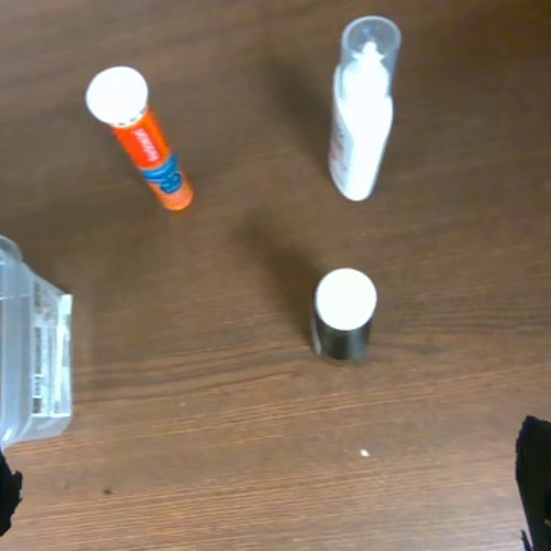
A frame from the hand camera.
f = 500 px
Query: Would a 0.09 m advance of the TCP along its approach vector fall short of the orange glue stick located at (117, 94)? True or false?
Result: true
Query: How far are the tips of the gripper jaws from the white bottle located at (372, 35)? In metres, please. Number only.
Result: 0.250
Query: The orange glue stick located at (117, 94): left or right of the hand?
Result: left
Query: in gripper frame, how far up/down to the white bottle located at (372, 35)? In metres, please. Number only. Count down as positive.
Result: -0.077
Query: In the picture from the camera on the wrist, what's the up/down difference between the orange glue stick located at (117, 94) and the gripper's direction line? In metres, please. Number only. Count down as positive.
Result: -0.047
